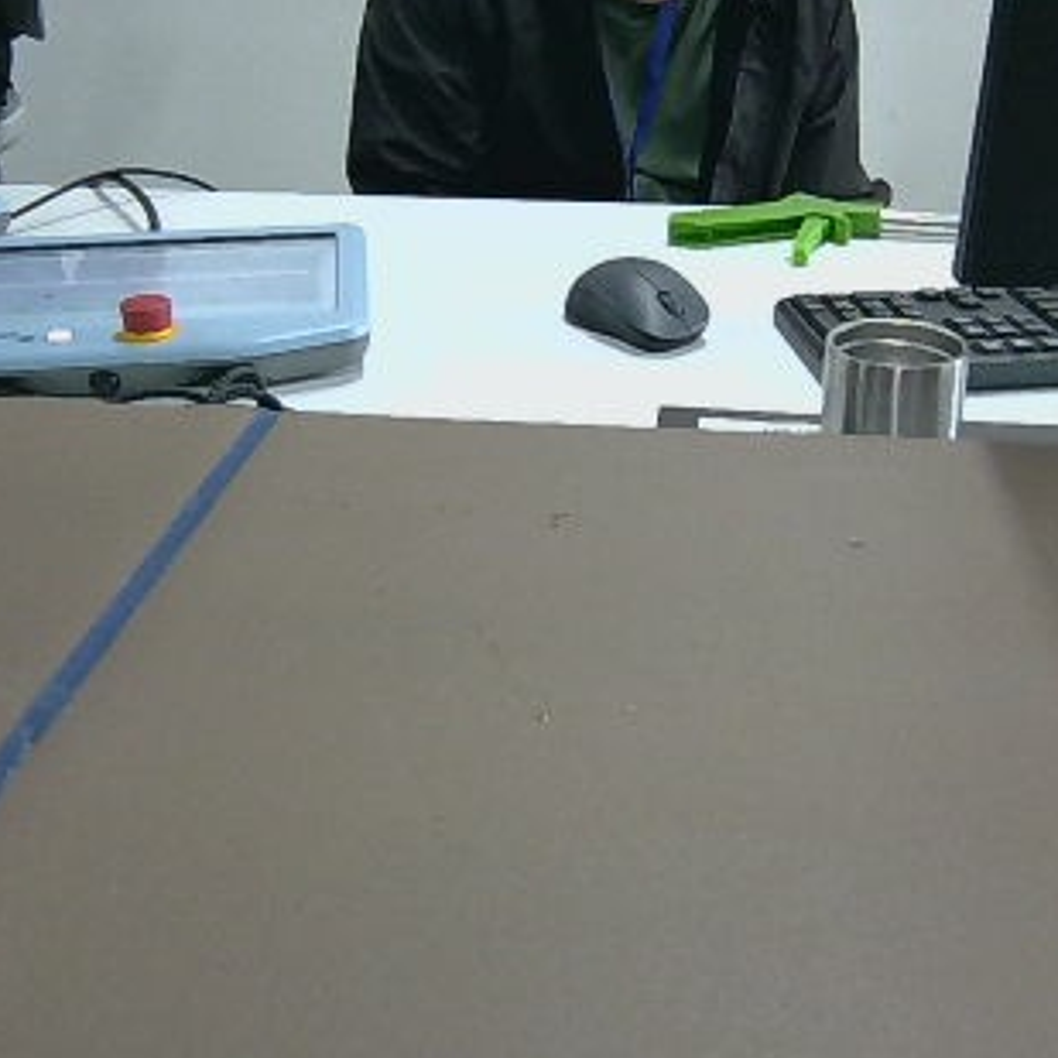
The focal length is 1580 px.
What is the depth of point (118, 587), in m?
0.494
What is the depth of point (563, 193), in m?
1.466
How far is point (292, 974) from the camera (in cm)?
33.8
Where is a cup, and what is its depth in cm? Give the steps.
Location: (898, 374)
Opposite edges: (823, 378), (967, 378)
Apparent span = 967 - 823 = 144 px
Real span ≈ 5.7 cm
Depth = focal length × real span / apparent span = 1580 × 5.7 / 144 = 62.5 cm
